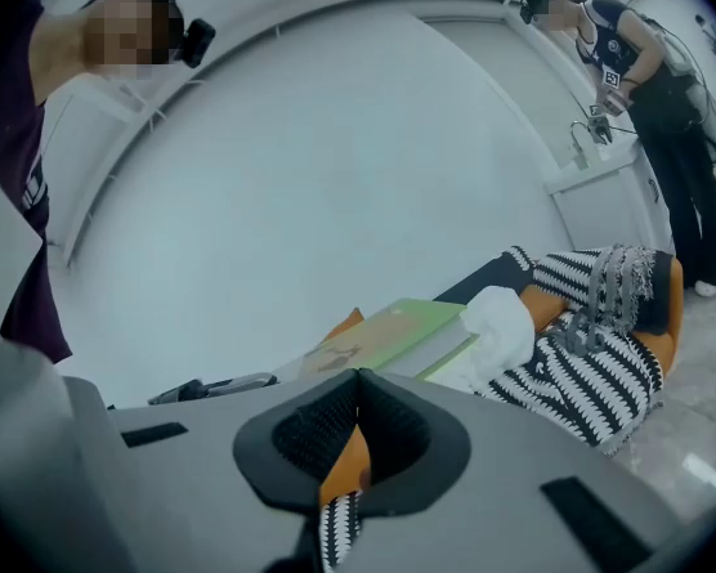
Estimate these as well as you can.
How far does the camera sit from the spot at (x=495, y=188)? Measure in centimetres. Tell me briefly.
Depth: 77.1 cm.
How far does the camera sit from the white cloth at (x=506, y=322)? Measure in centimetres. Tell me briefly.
Depth: 57.3 cm.
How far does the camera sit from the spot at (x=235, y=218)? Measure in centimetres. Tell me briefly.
Depth: 83.7 cm.
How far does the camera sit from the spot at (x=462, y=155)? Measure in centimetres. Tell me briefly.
Depth: 76.2 cm.
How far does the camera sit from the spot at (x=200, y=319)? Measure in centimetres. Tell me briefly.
Depth: 89.6 cm.
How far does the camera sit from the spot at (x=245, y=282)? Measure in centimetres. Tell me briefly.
Depth: 86.4 cm.
